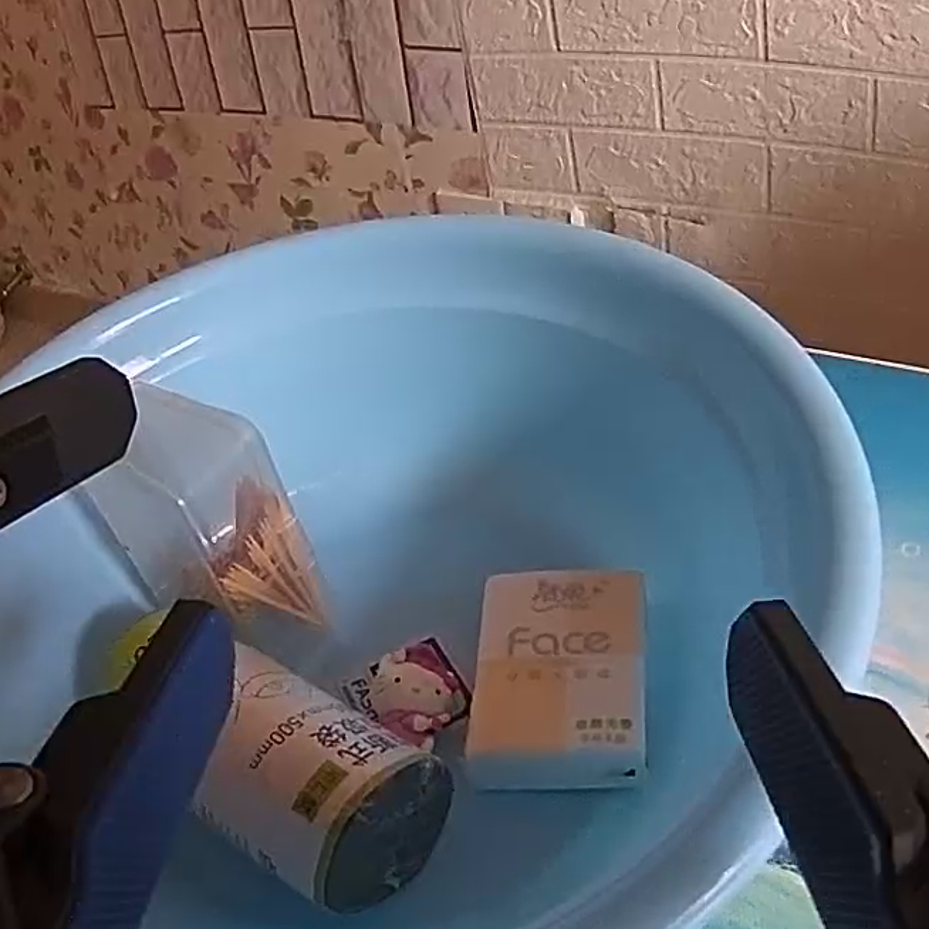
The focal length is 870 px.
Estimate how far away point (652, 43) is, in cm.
73.4
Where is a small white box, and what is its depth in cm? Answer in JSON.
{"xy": [560, 638], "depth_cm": 23.3}
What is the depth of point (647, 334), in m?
0.25
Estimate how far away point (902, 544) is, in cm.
26.9
